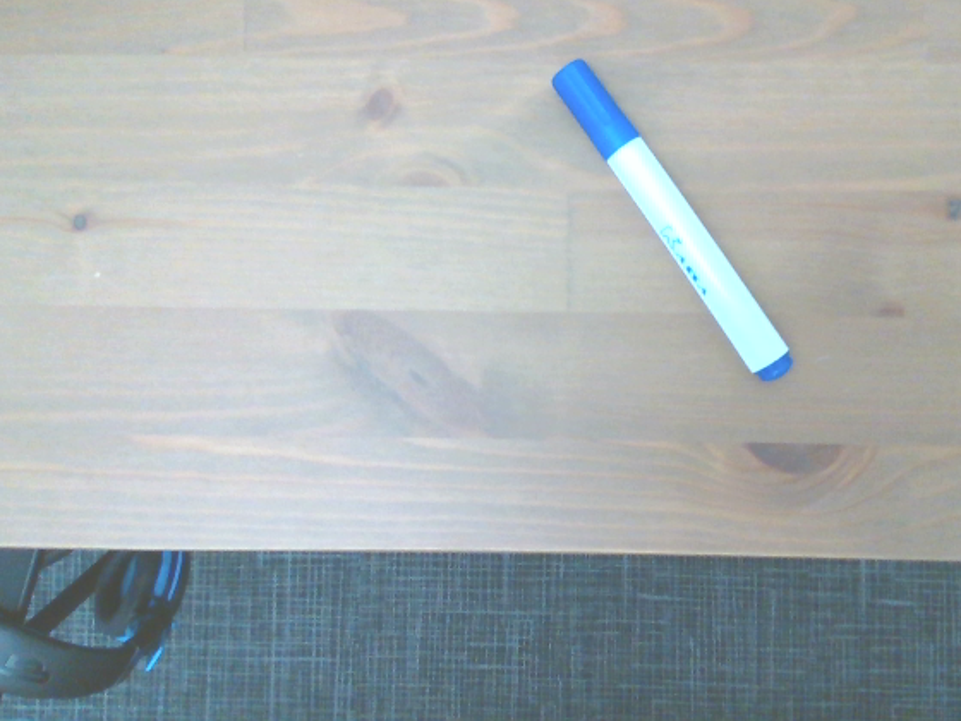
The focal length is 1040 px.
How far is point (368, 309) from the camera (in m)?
0.373
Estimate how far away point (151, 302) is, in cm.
37.5
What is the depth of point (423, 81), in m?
0.379
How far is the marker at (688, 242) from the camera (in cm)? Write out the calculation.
True size ≈ 13.1 cm
Edge pixels: (566, 65), (780, 375)
Size in pixels = √((780 - 566)² + (375 - 65)²) = 377 px
Distance = focal length · true size / size in pixels = 1040 · 13.1 / 377 = 36.1 cm
